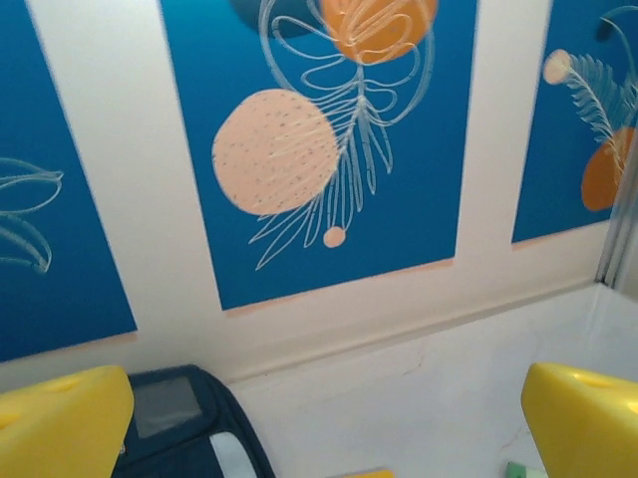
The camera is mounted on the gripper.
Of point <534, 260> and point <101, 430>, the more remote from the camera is point <534, 260>.
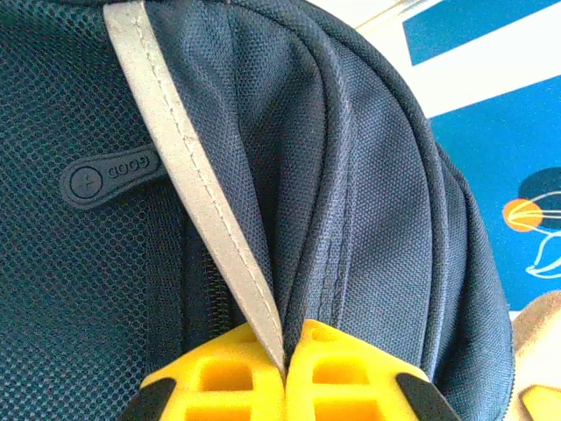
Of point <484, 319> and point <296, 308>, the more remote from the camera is point <484, 319>.
